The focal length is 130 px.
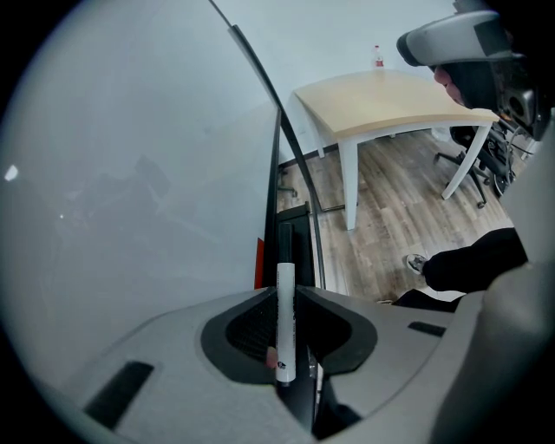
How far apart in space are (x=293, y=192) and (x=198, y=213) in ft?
4.120

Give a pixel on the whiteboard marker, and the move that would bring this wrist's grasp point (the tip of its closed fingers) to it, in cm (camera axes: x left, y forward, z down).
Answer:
(285,323), offset (0.3, -1.0, 3.8)

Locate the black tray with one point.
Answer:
[297,228]

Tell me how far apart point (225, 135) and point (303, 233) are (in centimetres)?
12.5

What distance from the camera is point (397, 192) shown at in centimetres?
83.3

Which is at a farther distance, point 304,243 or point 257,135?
point 257,135

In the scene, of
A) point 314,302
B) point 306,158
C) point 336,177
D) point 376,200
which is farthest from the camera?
point 306,158

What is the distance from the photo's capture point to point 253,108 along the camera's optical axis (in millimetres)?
178

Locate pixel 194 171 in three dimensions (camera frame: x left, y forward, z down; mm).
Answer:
(54, 71, -32)

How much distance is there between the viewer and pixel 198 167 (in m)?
0.074

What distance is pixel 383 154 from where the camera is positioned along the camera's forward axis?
102.3cm

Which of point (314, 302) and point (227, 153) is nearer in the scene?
point (314, 302)

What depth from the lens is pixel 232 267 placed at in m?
0.086

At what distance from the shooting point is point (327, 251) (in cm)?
89.6

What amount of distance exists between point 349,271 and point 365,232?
0.978 feet

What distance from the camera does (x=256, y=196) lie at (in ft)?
0.443

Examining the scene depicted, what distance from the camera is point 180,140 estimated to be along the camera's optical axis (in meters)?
0.062

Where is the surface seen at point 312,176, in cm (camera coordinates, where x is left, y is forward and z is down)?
(-32.3, 125.0, -45.3)

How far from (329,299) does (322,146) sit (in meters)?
1.477
